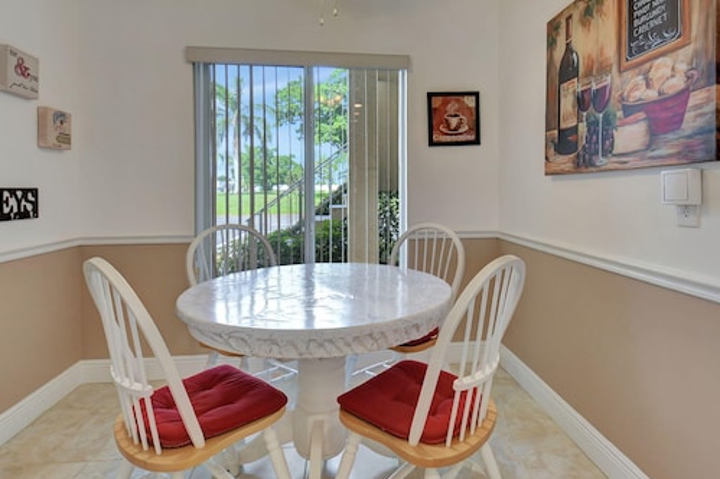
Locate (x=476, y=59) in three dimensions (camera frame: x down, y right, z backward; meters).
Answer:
(-1.19, 0.78, -2.69)

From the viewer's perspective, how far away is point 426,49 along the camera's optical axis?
2670 millimetres

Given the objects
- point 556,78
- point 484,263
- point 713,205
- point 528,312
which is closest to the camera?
point 713,205

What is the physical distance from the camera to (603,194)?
5.49 ft

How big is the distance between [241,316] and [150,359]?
180 centimetres

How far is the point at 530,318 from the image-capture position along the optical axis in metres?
2.37

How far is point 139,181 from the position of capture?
2.66 metres

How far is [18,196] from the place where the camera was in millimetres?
2161

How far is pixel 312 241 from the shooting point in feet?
9.20

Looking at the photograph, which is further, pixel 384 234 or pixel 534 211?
pixel 384 234

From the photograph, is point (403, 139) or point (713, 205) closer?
point (713, 205)

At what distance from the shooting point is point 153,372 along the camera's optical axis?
2.74 m

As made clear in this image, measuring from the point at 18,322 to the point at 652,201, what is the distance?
2.83 metres

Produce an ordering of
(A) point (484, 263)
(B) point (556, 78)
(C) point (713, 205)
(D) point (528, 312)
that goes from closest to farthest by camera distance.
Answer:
(C) point (713, 205) < (B) point (556, 78) < (D) point (528, 312) < (A) point (484, 263)

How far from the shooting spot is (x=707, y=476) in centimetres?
123

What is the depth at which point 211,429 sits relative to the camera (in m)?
1.24

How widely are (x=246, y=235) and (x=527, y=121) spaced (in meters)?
1.82

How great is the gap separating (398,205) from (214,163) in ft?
3.95

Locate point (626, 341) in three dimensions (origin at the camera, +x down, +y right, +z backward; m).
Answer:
(0.39, 1.02, -1.57)

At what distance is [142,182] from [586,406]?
268 centimetres

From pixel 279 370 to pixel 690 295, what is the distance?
2285mm

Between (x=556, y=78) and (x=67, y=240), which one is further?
(x=67, y=240)

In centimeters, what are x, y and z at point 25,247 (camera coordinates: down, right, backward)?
(3, -162, -221)
